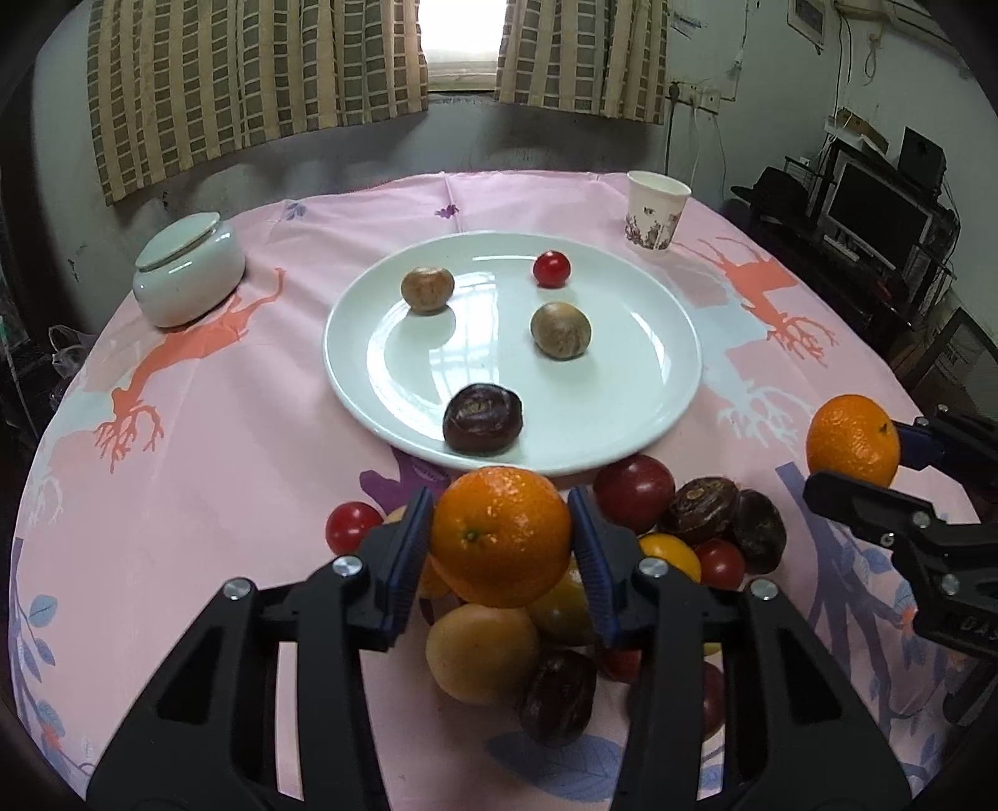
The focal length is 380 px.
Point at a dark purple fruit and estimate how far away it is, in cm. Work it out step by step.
Pixel: (483, 418)
Edges: (444, 418), (522, 418)
Size in the image = 522 - 444 = 78 px
Actual size ≈ 4.0 cm
Depth = focal length · actual size / size in the image = 380 · 4.0 / 78 = 19.5 cm
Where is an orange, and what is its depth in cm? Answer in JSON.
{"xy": [500, 533], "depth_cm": 10.0}
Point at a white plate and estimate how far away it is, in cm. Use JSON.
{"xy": [397, 367], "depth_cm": 24.7}
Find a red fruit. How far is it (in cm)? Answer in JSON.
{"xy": [635, 488], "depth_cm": 16.5}
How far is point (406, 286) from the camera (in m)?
0.269
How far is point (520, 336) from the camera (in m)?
0.273
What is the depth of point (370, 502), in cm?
18.5
